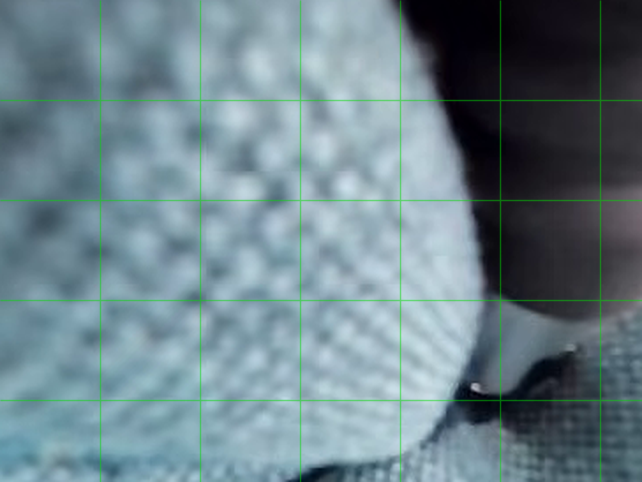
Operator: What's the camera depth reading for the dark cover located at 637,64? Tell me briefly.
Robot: 50 mm, roughly.
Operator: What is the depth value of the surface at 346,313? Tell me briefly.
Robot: 68 mm.
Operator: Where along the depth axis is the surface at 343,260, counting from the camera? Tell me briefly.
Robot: About 64 mm.
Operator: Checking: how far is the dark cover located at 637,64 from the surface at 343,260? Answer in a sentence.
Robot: My estimate is 36 mm.
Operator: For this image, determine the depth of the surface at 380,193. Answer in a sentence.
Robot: It's 63 mm away.
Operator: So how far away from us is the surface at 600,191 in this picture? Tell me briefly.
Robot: Around 62 mm.
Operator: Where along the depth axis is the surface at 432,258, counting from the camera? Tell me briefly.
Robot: About 72 mm.
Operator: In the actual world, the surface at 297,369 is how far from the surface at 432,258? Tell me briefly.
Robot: ~24 mm
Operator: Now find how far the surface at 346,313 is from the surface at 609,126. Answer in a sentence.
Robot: My estimate is 36 mm.
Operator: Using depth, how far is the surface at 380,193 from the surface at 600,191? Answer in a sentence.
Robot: My estimate is 26 mm.
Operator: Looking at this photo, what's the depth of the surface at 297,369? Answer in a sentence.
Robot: The camera is 70 mm from the surface at 297,369.
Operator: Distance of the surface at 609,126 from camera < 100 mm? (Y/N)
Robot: Y
